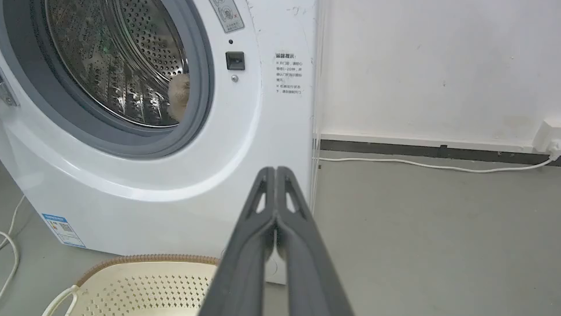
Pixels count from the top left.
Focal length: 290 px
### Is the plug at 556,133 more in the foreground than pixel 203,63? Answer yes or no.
no

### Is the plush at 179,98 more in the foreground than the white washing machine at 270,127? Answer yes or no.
no

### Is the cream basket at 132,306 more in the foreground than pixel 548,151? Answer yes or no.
yes

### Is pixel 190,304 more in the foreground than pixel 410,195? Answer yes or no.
yes

